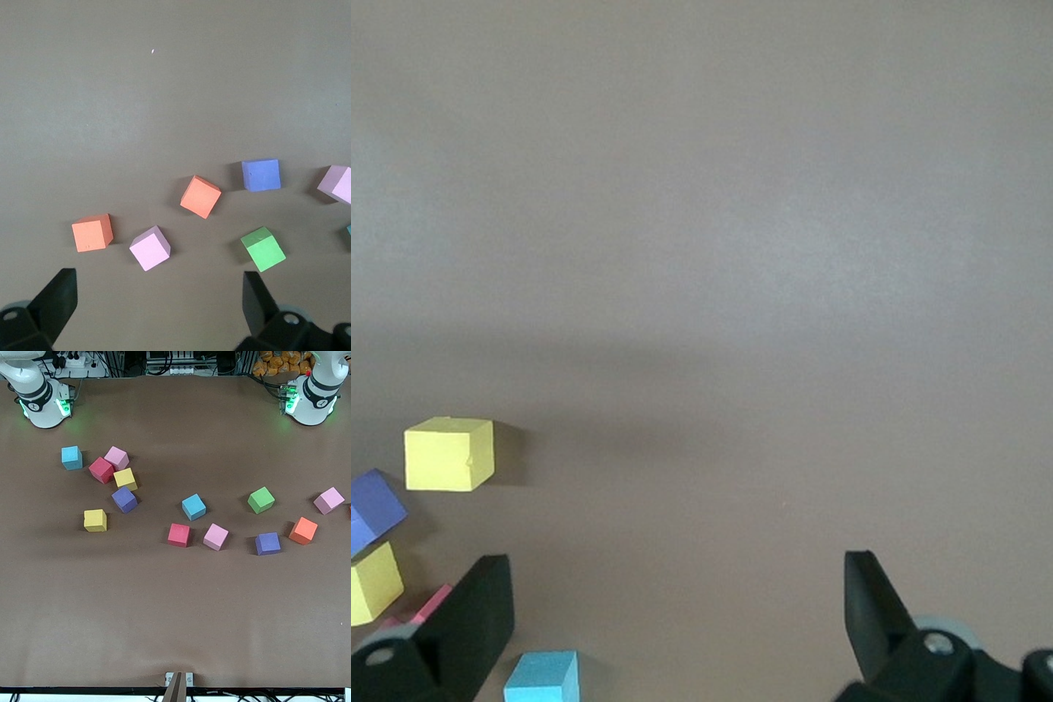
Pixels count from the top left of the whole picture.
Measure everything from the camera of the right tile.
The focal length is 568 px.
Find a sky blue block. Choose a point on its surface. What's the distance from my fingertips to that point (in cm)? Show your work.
Where the fingertips would meet: pixel (679, 559), depth ≈ 16.4 cm
Sky blue block: pixel (542, 679), depth ≈ 57.4 cm
Forward = object depth - fingertip depth = 57.4 - 16.4 = 41.0 cm
Right of the fingertips ≈ -16.8 cm
Down from the fingertips ≈ 27.4 cm
Distance = √(forward² + right² + down²) = √(41.0² + (-16.8)² + 27.4²) = 52.1 cm
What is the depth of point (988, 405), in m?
0.586
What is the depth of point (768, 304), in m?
0.578
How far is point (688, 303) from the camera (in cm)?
57.8
